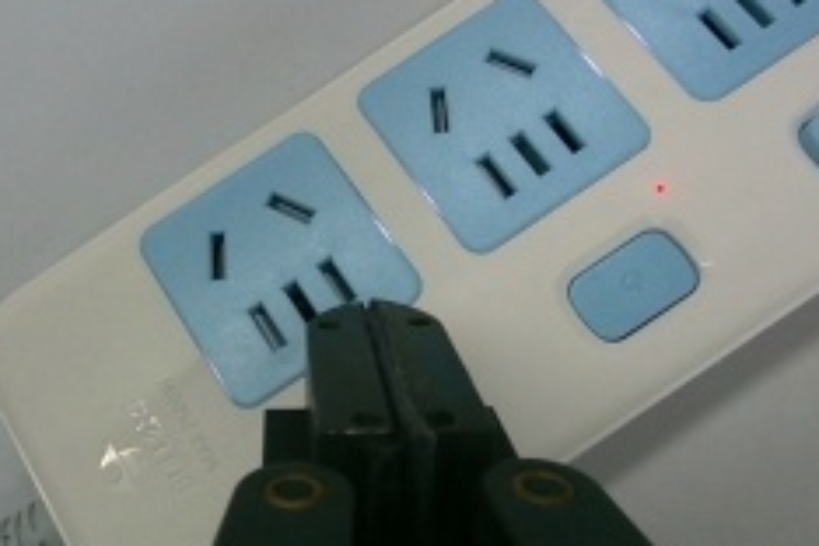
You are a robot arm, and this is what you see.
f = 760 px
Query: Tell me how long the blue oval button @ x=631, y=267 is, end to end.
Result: Around 0.018 m, longest side.
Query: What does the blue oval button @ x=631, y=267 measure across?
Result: Roughly 0.011 m.
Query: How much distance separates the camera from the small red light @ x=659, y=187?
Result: It's 0.115 m away.
